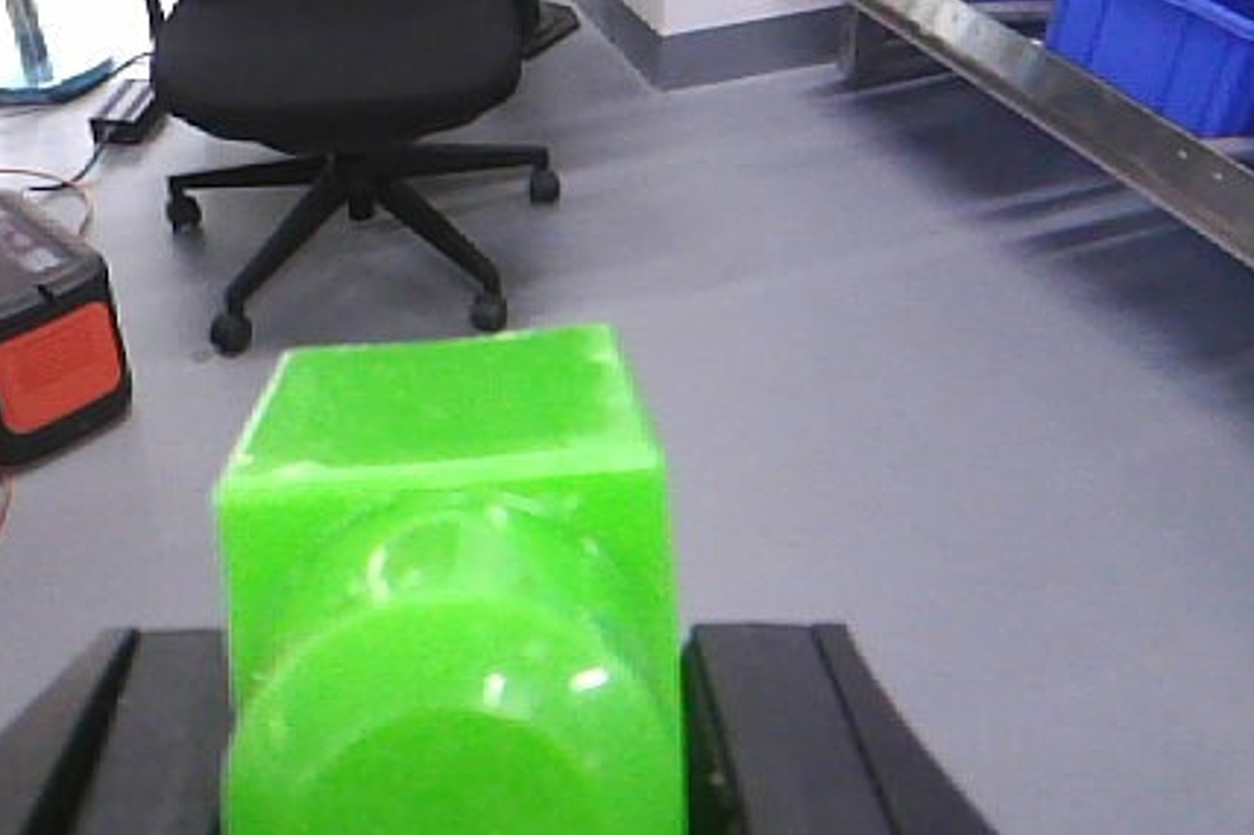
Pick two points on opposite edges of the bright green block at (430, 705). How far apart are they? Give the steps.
Actual size ≈ 2.9 cm
Edge pixels: (232, 712), (680, 698)
Size in pixels = √((680 - 232)² + (712 - 698)²) = 448 px
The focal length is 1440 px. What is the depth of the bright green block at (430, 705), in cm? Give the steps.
Depth = focal length × actual size / size in pixels = 1440 × 2.9 / 448 = 9.3 cm
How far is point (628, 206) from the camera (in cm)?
240.4
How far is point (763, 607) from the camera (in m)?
1.646
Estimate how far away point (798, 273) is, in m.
2.200
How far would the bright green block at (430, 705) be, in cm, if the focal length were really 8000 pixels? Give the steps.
Depth = focal length × actual size / size in pixels = 8000 × 2.9 / 448 = 51.8 cm
